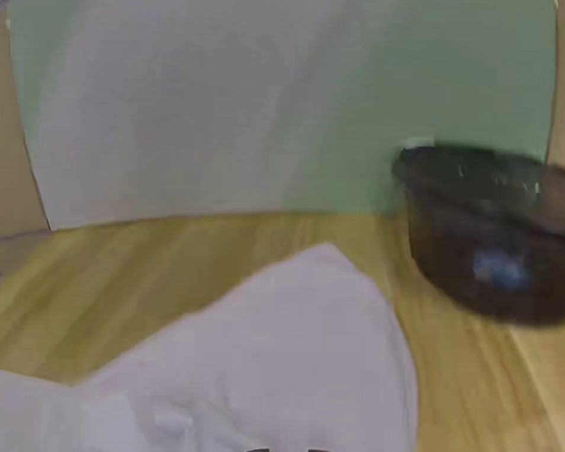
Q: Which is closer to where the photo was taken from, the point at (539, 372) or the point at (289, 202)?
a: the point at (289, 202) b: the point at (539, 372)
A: b: the point at (539, 372)
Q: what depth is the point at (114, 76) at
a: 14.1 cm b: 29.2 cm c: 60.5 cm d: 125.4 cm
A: c: 60.5 cm
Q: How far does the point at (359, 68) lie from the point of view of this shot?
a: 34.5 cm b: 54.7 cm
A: b: 54.7 cm
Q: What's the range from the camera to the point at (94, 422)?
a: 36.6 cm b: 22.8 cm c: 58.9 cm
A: b: 22.8 cm
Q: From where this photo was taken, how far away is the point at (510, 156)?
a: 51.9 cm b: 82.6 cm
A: a: 51.9 cm
